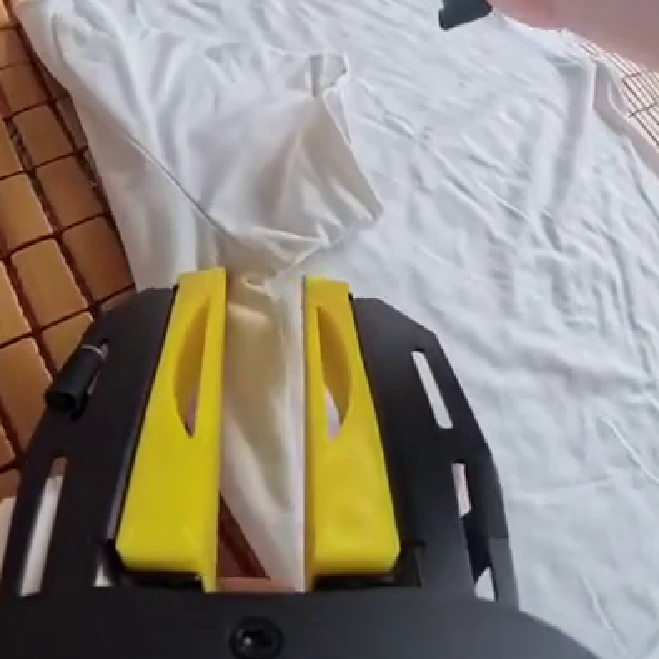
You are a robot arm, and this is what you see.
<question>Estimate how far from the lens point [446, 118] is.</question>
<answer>roughly 0.283 m</answer>
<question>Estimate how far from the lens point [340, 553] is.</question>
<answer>roughly 0.066 m</answer>
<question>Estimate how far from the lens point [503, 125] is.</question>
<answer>roughly 0.299 m</answer>
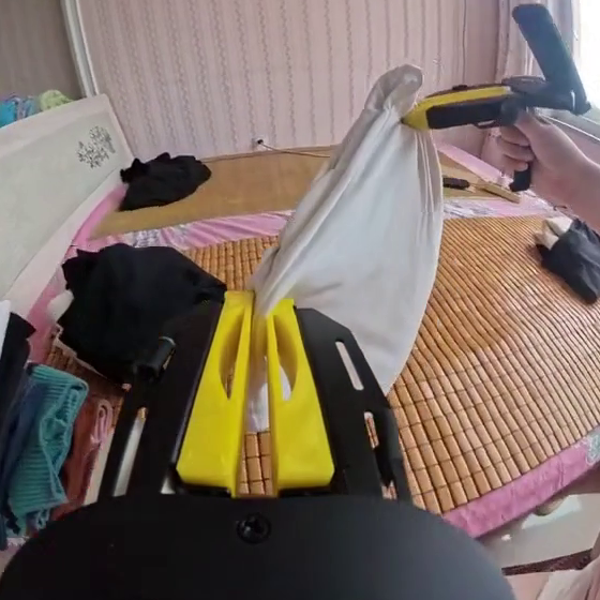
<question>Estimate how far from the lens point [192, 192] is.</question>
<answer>roughly 1.335 m</answer>
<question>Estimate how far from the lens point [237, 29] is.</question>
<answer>roughly 1.283 m</answer>
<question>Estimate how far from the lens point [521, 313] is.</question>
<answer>roughly 0.703 m</answer>
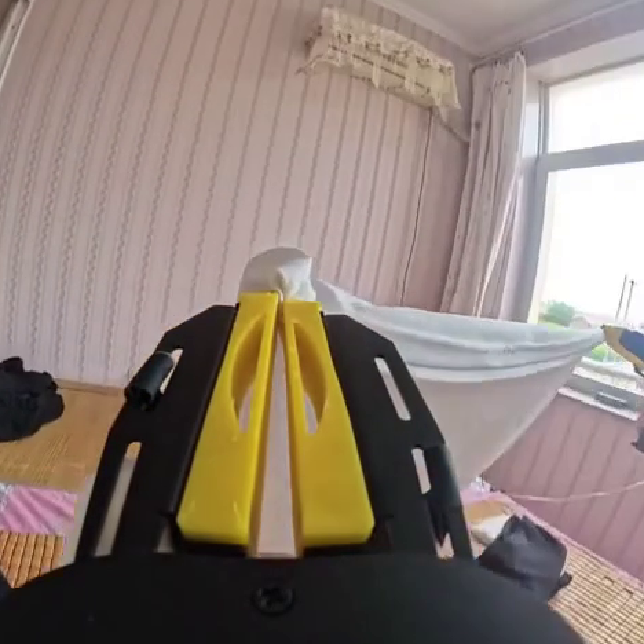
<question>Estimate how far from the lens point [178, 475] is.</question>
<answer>roughly 0.067 m</answer>
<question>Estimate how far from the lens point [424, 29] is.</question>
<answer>roughly 2.151 m</answer>
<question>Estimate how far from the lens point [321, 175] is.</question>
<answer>roughly 2.067 m</answer>
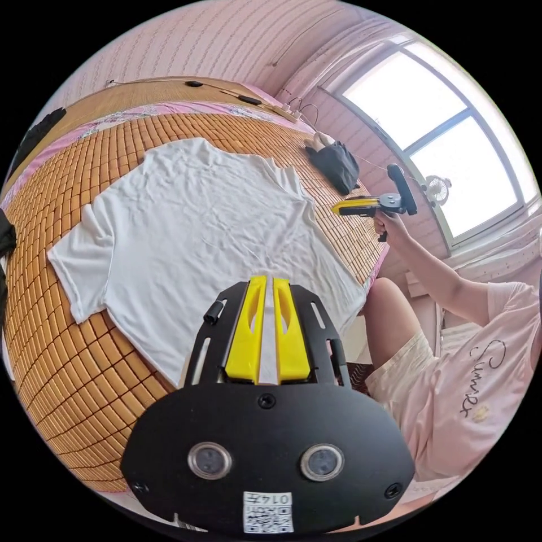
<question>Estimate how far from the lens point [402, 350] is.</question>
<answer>roughly 0.360 m</answer>
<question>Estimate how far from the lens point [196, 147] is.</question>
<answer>roughly 0.299 m</answer>
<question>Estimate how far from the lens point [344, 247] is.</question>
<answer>roughly 0.473 m</answer>
